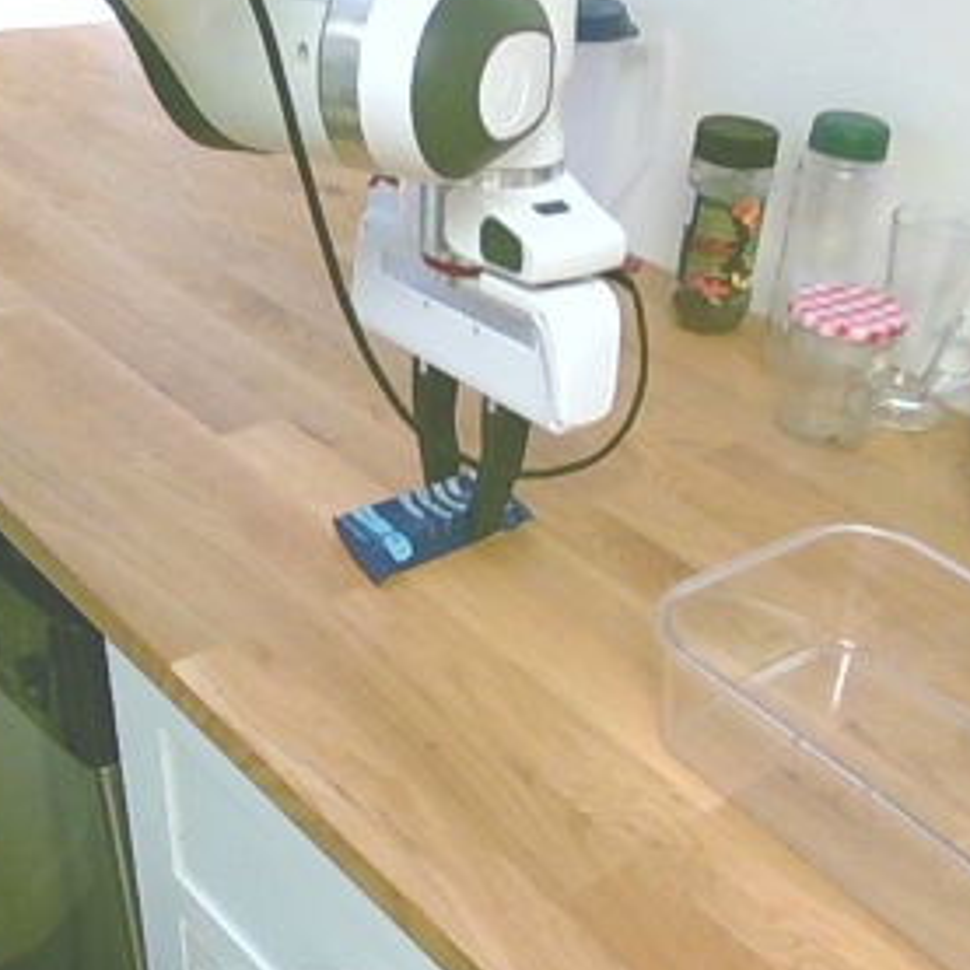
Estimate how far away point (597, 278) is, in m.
0.70
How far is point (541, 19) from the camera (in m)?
0.61
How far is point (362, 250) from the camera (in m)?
0.80
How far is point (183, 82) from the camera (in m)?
0.61
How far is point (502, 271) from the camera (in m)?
0.69
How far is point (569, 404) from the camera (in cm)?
70.7
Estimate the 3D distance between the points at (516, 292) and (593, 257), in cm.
4.3
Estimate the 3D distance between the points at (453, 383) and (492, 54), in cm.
24.9
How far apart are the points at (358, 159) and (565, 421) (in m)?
0.17
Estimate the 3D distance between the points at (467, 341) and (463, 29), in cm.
20.0
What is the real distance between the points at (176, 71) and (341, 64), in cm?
8.5
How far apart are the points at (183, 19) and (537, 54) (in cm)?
15.5
